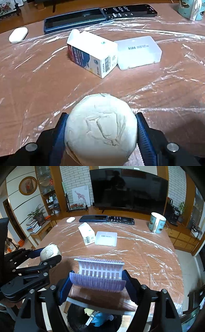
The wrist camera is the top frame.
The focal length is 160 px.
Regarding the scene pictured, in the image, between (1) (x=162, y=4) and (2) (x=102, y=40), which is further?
(1) (x=162, y=4)

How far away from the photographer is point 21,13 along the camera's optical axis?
119.1cm

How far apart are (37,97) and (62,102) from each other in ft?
0.156

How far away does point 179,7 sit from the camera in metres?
0.397

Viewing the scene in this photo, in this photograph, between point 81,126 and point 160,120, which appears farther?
point 160,120

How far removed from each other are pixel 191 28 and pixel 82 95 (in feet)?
1.086

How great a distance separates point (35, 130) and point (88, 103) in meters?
0.147

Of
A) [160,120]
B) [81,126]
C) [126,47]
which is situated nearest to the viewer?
[81,126]

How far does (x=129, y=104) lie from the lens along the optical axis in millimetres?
234

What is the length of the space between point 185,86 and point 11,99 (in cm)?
30.4

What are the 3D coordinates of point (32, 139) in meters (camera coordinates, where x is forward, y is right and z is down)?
(0.204, -0.101, 0.083)

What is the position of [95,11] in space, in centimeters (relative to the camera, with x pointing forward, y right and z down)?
(39.2, -1.8, -19.0)

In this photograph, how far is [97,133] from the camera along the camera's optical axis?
0.324ft

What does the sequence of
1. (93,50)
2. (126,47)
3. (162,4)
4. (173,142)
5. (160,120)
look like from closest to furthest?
(173,142) < (160,120) < (93,50) < (126,47) < (162,4)

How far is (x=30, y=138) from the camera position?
20.5cm

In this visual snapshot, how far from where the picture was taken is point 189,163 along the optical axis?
0.062 metres

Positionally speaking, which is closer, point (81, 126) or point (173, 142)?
point (81, 126)

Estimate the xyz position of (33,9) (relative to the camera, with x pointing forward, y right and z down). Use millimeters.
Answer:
(1202, -608, -645)

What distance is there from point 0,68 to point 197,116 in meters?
0.396

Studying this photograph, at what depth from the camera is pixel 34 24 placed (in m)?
0.404

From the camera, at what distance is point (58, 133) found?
0.091 metres

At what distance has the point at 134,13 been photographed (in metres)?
0.391

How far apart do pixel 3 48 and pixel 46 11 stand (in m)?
0.946
